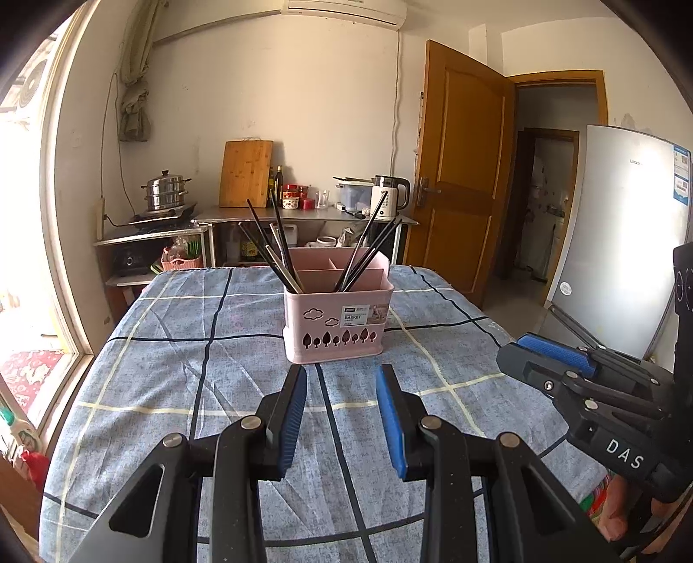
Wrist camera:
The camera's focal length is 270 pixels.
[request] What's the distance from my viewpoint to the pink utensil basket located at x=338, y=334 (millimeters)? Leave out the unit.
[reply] 373
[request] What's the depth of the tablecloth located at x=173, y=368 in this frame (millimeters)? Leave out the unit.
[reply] 318
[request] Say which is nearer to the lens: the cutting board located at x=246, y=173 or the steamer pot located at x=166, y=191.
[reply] steamer pot
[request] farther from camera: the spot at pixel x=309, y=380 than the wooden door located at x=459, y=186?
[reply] No
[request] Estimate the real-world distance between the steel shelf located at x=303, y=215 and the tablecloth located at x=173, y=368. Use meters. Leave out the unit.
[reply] 1.205
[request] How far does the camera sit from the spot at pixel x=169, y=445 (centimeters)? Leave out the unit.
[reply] 6.1
